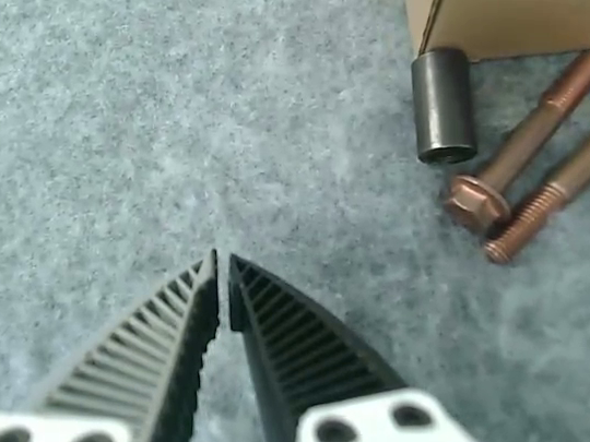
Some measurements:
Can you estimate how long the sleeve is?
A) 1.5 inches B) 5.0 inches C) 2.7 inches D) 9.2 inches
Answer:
A
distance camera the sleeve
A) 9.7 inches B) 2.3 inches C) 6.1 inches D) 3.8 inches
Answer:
C
